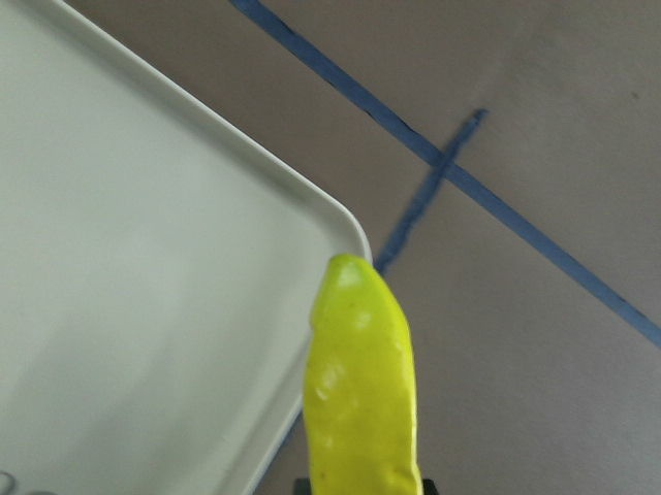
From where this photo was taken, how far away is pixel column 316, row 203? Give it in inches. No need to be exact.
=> 10
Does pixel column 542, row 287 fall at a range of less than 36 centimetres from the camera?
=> Yes.
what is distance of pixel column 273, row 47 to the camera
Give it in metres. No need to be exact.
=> 0.23
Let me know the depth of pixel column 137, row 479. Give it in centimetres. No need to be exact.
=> 23
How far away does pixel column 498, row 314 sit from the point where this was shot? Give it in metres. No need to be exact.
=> 0.28
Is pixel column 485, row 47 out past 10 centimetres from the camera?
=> Yes.
